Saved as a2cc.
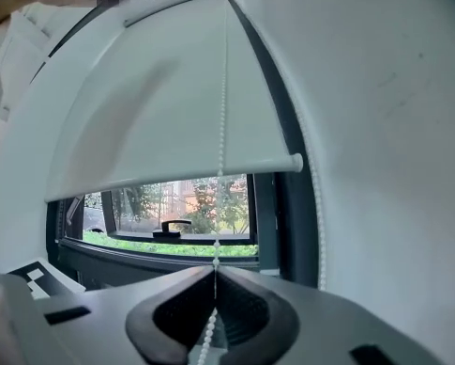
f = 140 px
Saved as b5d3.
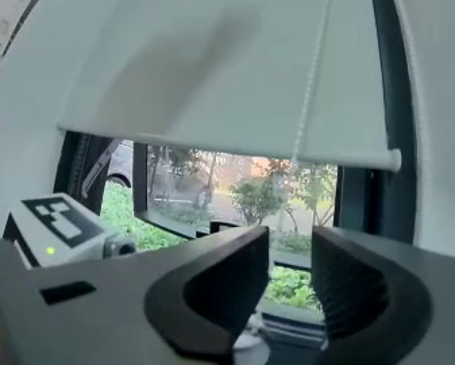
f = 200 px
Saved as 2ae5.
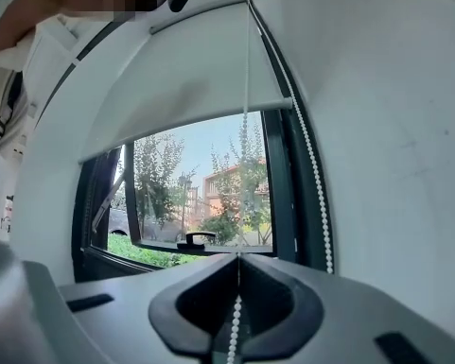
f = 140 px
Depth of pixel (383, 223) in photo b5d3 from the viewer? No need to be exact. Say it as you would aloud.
One hundred eighty millimetres
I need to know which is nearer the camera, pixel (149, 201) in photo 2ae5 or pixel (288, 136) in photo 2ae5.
Pixel (288, 136) in photo 2ae5
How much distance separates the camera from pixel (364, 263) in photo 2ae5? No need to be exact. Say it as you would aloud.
Eighty-nine millimetres
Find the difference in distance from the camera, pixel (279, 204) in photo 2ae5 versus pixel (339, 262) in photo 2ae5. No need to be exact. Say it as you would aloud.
Ninety-five millimetres
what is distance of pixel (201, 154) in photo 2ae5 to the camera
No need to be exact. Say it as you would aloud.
Five hundred forty-seven millimetres
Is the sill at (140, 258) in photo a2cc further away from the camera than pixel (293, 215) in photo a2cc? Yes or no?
Yes
